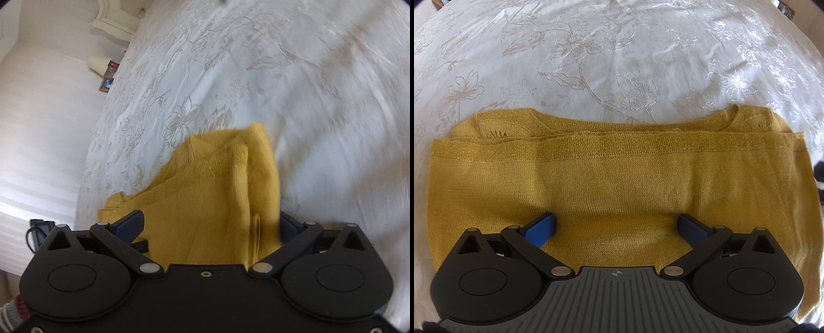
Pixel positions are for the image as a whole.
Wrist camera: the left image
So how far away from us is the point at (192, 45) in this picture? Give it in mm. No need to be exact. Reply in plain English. Roughly 282 millimeters.
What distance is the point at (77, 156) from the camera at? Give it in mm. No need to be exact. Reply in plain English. Around 1347 millimeters.
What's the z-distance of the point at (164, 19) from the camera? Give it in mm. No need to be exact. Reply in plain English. 678 millimeters, roughly.
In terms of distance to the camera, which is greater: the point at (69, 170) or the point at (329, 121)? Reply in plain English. It's the point at (69, 170).
